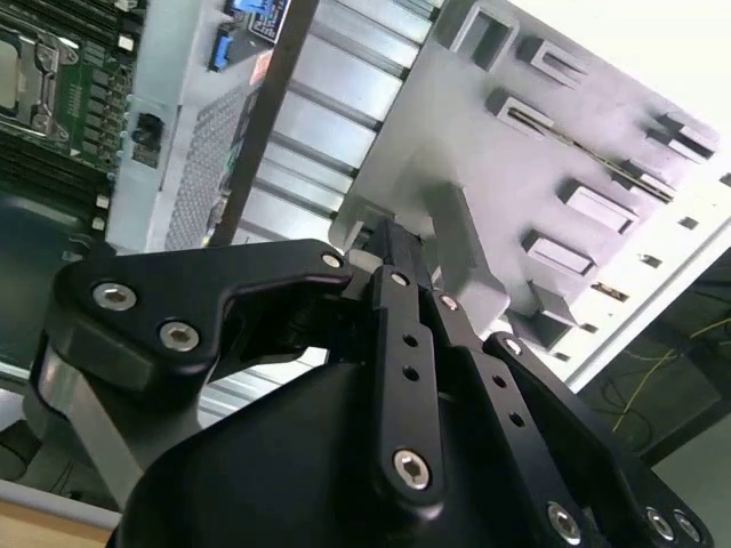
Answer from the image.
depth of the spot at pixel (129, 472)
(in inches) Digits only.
2.5
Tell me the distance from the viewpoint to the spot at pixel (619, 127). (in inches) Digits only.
12.2
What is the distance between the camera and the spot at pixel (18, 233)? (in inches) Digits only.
12.5
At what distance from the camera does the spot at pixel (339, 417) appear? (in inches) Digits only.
3.1
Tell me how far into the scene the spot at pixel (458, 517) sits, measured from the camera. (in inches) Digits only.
2.7
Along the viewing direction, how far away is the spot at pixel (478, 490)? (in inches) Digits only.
3.0
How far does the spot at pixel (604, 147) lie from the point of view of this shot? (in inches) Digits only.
12.6
